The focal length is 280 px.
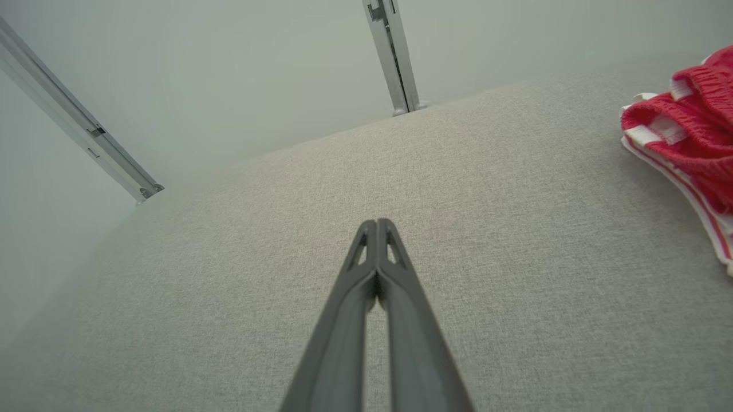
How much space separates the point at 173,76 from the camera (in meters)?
0.817

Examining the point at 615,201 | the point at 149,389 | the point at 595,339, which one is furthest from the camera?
the point at 149,389

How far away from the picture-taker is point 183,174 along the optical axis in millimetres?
1063

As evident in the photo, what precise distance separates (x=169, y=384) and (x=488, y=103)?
49.3 cm

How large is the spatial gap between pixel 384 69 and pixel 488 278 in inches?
27.23

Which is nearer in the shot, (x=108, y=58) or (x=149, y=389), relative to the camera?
(x=149, y=389)

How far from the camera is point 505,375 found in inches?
6.69

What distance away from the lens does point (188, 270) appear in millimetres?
340

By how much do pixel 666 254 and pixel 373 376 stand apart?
0.214 metres

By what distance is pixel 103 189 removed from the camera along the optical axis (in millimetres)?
896

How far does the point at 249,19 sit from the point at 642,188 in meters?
0.841

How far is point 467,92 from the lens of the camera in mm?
770

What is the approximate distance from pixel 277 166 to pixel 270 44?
457 millimetres

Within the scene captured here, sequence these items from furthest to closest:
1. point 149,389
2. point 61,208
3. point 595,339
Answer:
1. point 61,208
2. point 149,389
3. point 595,339

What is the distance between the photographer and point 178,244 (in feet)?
1.286

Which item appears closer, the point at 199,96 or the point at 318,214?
the point at 318,214

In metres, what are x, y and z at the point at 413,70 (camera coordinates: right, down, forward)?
(0.129, -0.358, 0.750)

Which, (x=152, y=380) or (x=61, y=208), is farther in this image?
(x=61, y=208)

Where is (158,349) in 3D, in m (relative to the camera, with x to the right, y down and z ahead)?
(-0.205, 0.144, 0.274)

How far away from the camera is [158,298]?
32.5 centimetres

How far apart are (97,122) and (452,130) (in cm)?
121.0

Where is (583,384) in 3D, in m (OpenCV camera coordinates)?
(0.125, 0.103, 0.155)

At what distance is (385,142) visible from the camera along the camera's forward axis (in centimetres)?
40.6
